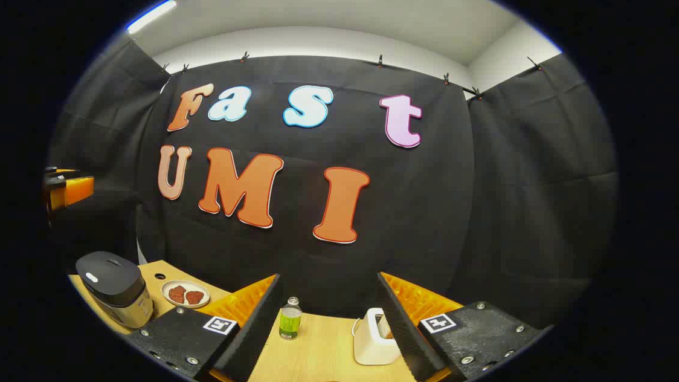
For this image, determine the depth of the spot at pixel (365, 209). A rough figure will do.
It's roughly 26 in from the lens.
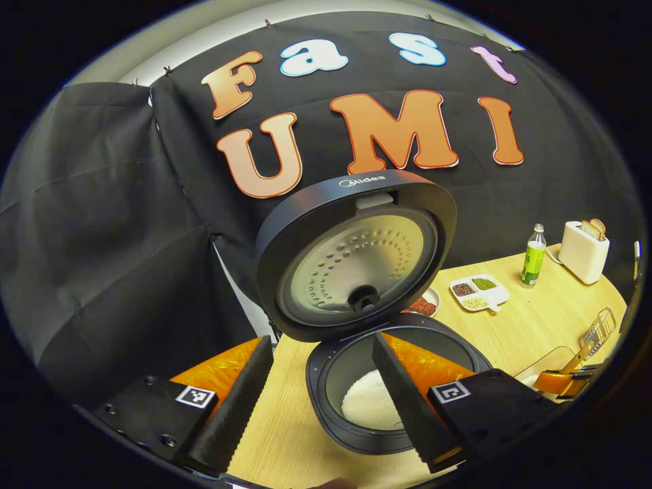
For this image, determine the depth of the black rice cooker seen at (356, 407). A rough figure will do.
It's roughly 10 in from the lens.
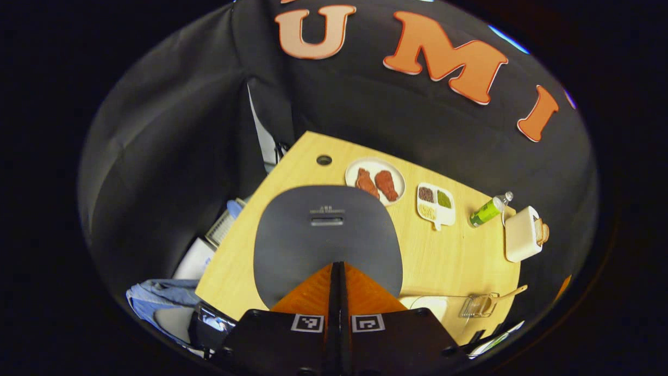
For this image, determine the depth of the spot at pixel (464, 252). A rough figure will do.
It's roughly 16 in from the lens.
